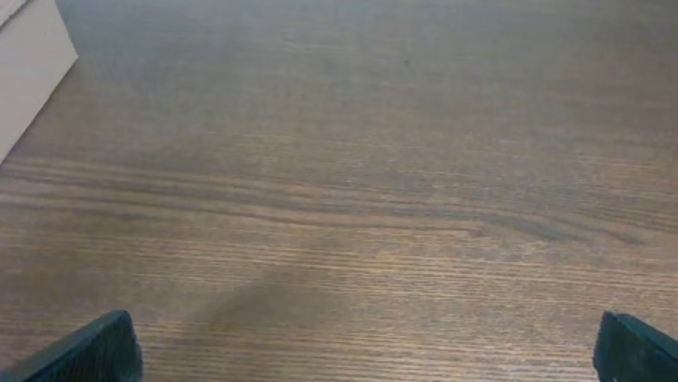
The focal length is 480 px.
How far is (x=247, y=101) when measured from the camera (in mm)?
341

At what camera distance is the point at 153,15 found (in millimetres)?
408

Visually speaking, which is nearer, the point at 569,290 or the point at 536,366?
the point at 536,366

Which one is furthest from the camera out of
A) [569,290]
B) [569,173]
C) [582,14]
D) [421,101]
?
[582,14]

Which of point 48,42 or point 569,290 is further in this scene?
point 48,42

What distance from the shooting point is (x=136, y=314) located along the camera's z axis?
0.237 metres

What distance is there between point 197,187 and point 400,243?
12.3 centimetres

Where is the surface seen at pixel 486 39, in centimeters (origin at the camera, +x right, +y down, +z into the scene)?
(13.2, -13.6, 41.3)

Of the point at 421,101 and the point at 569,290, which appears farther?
the point at 421,101

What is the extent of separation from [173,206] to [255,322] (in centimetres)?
8.6

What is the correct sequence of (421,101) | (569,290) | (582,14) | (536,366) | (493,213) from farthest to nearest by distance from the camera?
(582,14) > (421,101) > (493,213) > (569,290) > (536,366)

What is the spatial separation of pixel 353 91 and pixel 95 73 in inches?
7.34

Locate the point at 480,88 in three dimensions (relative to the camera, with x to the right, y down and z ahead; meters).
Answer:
(0.111, -0.081, 0.365)

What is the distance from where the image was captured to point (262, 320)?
237mm

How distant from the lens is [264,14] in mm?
418

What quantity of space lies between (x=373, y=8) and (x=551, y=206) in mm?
253

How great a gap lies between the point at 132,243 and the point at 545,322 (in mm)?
218

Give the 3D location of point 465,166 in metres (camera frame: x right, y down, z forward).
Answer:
(0.083, -0.016, 0.310)

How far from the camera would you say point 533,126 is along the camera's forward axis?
1.113 feet

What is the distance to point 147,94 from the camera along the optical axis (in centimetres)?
34.1

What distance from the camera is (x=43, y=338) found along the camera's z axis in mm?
229

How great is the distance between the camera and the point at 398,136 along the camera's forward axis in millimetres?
325

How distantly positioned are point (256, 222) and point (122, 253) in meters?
0.070
